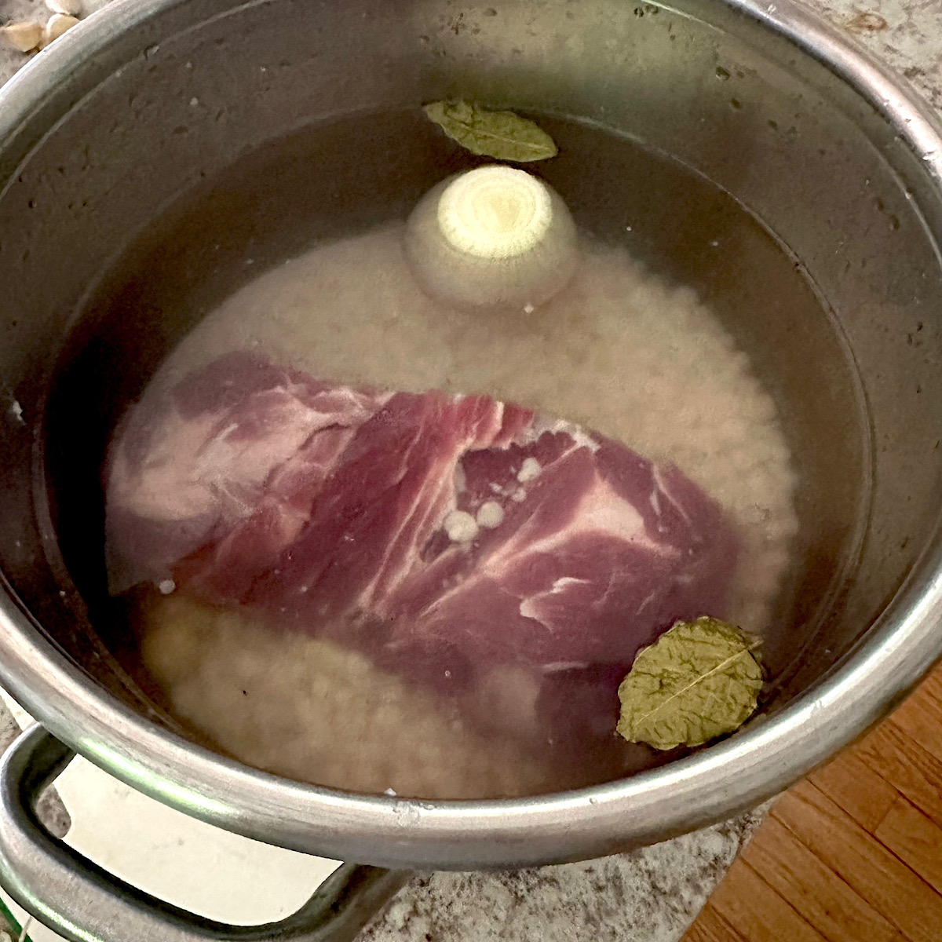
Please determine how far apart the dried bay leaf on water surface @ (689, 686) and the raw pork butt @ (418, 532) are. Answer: 11.1 centimeters.
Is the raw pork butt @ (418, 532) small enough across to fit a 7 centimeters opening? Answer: No.
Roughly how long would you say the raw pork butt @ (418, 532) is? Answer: 22.3 centimeters.
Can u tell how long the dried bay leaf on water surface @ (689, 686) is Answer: 5.2 centimeters.
